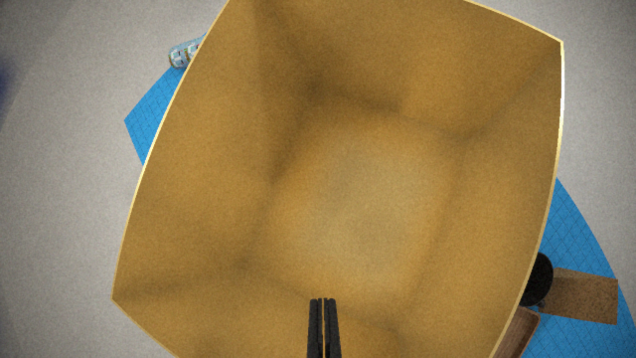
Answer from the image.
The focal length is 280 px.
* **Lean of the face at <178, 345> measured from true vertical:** 0°
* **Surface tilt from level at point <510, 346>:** 1°
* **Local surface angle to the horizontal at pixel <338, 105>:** 0°
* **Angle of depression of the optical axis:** 75°
